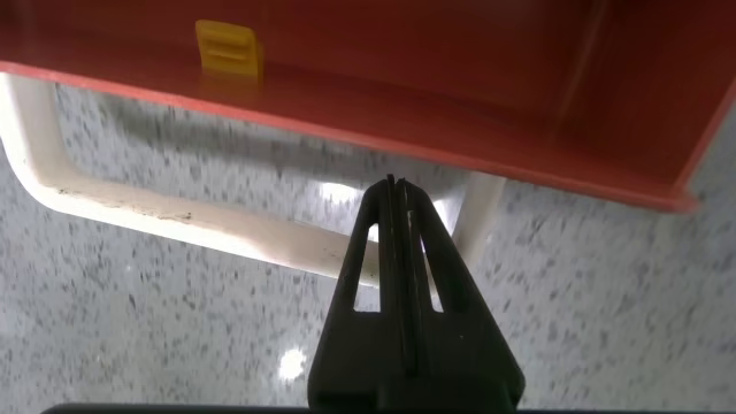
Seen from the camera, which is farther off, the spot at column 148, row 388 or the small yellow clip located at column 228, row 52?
the spot at column 148, row 388
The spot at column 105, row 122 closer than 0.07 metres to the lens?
no
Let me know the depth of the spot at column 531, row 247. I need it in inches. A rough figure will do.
6 inches
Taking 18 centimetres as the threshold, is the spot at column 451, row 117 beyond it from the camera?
no
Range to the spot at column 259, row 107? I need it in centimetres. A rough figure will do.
9 centimetres
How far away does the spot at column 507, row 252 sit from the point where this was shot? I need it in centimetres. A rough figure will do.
15 centimetres
